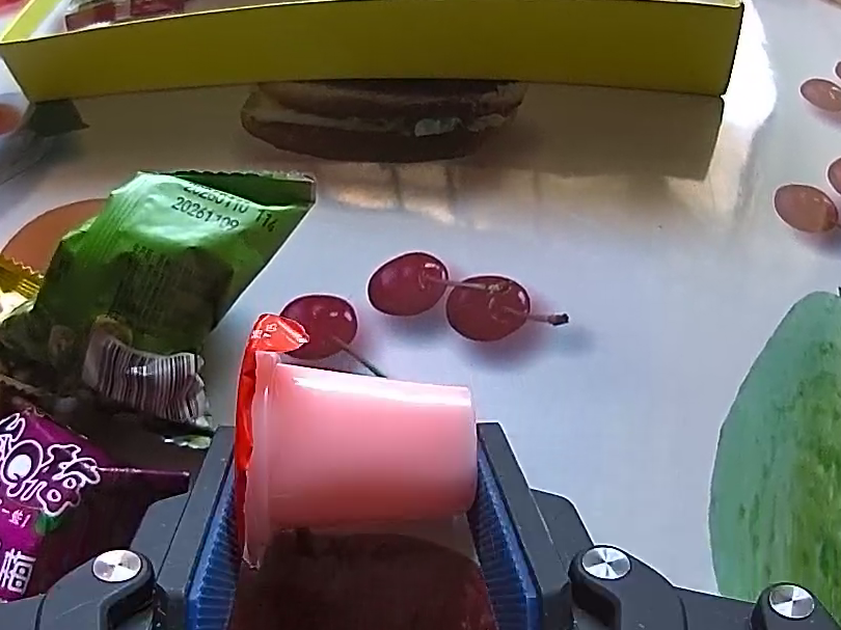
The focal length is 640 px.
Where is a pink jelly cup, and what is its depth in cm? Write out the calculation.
Position in the image: (350, 448)
Edge pixels: (250, 456), (476, 472)
Span in the image = sqrt((476 - 250)**2 + (472 - 456)**2) = 227 px
Physical span ~ 3.8 cm
Depth = focal length * physical span / span in the image = 640 * 3.8 / 227 = 10.7 cm
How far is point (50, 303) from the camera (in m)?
0.13
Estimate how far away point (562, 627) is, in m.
0.07
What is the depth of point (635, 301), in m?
0.14
